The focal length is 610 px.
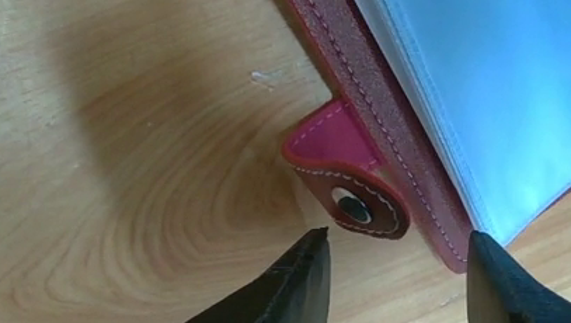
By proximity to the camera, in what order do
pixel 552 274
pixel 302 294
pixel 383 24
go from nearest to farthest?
pixel 302 294
pixel 383 24
pixel 552 274

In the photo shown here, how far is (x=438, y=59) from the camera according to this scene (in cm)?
13.2

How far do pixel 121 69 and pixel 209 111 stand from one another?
2.0 centimetres

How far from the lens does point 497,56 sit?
137mm

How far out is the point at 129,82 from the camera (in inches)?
5.31

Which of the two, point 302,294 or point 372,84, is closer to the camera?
point 302,294

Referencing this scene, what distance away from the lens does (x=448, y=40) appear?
0.13 meters

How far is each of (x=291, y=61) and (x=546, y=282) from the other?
109 millimetres

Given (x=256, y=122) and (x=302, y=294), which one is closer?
(x=302, y=294)

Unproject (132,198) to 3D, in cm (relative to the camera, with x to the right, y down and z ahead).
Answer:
(-3.3, 0.8, 14.3)

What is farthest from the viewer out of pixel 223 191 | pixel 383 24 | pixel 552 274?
pixel 552 274

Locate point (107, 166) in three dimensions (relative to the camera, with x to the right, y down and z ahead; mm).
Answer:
(-37, 1, 140)

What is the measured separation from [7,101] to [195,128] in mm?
36

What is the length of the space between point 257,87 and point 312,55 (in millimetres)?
14

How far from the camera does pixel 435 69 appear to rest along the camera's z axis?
132 millimetres

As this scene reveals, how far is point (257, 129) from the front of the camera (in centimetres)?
14.4

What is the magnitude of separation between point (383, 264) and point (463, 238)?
0.92 inches

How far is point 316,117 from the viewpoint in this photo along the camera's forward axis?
14.5 centimetres

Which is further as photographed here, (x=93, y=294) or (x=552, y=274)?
(x=552, y=274)

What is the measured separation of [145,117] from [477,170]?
7.8 cm

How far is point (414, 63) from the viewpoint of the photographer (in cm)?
13.0

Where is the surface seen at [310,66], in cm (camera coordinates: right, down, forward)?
(0.6, -2.2, 14.2)

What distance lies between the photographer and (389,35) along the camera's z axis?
128 millimetres
